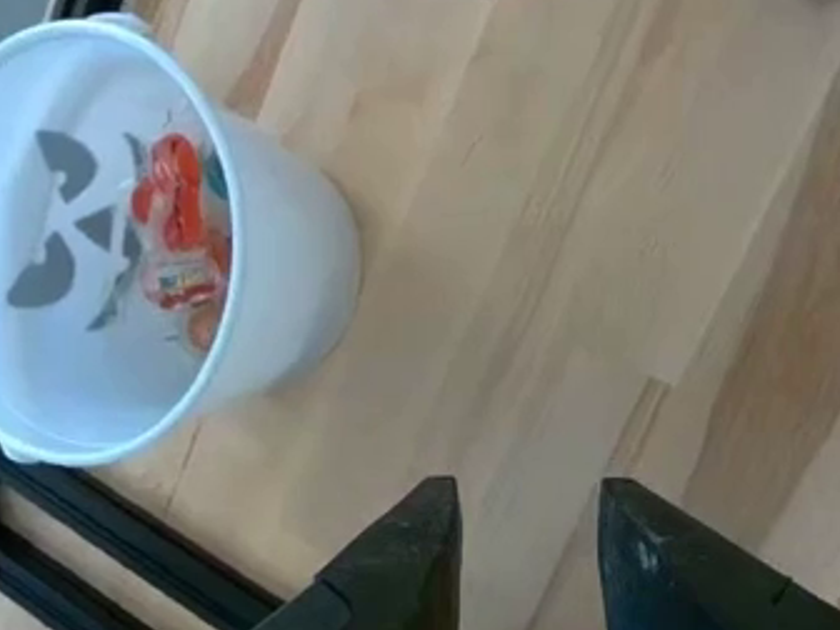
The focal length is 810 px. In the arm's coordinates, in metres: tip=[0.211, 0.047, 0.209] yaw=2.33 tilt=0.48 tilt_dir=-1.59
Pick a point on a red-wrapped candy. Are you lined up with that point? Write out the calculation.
Red-wrapped candy: at (171, 238)
Going straight down, the gripper lands at: (688, 416)
Error right in the image ≈ -0.194 m
Error up in the image ≈ 0.073 m
Image right, in the arm's axes = (cos(yaw), sin(yaw)) = (cos(2.33), sin(2.33)) = (-0.688, 0.725)
Image up, in the arm's axes = (-sin(yaw), cos(yaw)) = (-0.725, -0.688)
Move = error right × image right + error up × image up = -0.194 × (-0.688, 0.725) + 0.073 × (-0.725, -0.688) = (0.081, -0.191) m
Target = tip + move = (0.211, 0.047) + (0.081, -0.191) = (0.292, -0.144) m
Length of the move = √(0.081² + (-0.191)²) = 0.207 m
Lined up (within 0.02 m)? 0.207 ≥ 0.02, so no
